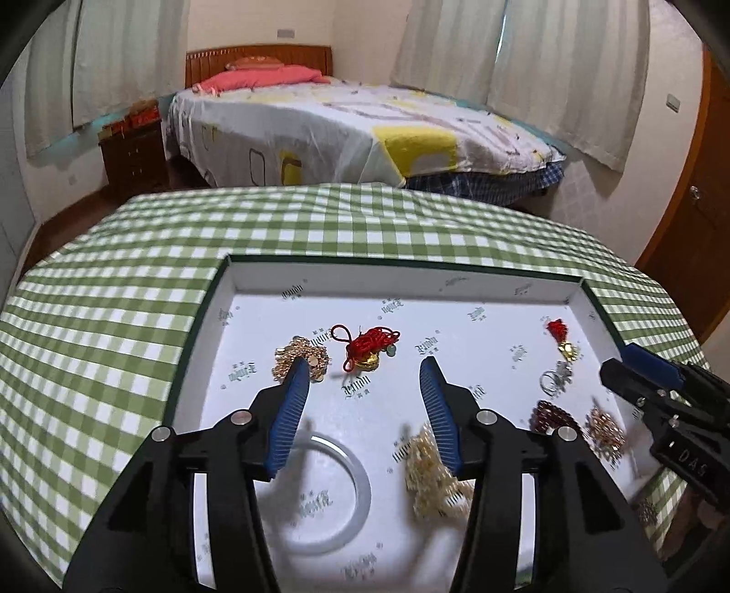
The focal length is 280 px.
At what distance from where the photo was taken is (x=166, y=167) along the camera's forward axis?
143.6 cm

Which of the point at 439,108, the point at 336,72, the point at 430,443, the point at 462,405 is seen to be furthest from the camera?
the point at 336,72

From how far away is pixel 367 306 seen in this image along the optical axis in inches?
8.46

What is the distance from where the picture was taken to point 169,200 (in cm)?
35.7

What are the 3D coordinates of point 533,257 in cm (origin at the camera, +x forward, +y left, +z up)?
(29.1, -20.0, 4.4)

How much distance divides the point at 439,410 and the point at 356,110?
0.639 metres

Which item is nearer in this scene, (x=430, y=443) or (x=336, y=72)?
(x=430, y=443)

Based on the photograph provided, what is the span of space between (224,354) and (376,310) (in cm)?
11.5

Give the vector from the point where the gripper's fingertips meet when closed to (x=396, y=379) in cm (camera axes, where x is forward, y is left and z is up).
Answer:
(4.3, -2.0, -1.9)

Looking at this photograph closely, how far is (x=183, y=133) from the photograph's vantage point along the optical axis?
3.985 ft

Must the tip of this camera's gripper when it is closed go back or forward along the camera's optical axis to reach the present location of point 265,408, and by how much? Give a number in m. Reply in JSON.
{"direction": "back", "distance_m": 0.049}

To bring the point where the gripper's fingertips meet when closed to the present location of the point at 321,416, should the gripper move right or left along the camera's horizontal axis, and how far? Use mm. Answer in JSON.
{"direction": "left", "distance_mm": 25}

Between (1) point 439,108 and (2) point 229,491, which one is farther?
(1) point 439,108

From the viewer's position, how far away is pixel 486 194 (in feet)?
2.392

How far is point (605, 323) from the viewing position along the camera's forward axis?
194mm

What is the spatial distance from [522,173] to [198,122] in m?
1.388

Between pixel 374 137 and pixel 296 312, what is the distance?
0.322 metres

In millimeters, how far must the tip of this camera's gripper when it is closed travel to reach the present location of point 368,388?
43

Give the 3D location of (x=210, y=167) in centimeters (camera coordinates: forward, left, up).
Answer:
(98.8, 66.6, 54.6)

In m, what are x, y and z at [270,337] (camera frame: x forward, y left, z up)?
(0.184, 0.065, -0.029)

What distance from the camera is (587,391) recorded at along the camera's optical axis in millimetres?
173

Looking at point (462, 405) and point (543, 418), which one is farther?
point (543, 418)

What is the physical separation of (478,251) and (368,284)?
13.7 cm

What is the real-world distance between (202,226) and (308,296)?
16.0 centimetres

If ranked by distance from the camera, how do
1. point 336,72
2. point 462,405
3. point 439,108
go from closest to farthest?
point 462,405 → point 439,108 → point 336,72

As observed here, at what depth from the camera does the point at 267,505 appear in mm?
108

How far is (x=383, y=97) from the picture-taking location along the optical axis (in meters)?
0.927
